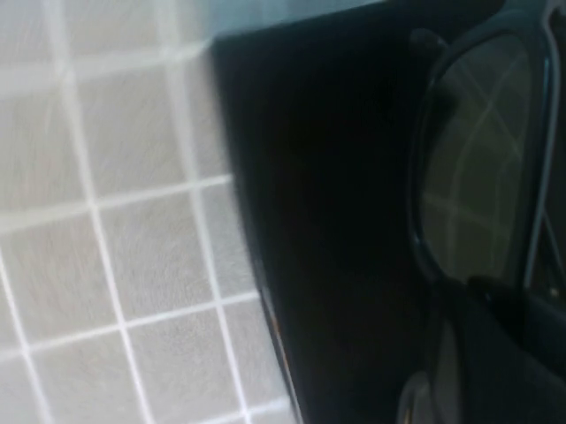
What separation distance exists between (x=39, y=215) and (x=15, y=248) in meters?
0.018

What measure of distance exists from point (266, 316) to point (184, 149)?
0.080 m

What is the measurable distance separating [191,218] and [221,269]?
2.6cm

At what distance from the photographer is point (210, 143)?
226 mm

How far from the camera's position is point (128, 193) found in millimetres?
227

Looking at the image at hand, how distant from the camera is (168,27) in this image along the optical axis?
0.722 feet

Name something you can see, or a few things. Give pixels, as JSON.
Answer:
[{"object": "glasses", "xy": [482, 169]}]

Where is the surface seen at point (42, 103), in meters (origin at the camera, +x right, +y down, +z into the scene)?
(-0.098, -0.049, 0.221)

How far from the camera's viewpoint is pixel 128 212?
0.227 meters

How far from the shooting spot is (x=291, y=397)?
0.778 feet

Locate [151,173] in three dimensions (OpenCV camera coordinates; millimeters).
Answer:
(-55, -21, 226)

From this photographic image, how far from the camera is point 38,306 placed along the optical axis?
23.0 cm

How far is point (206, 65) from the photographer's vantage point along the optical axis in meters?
0.222

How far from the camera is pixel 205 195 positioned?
22.8 centimetres

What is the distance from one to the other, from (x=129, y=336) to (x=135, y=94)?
0.340ft
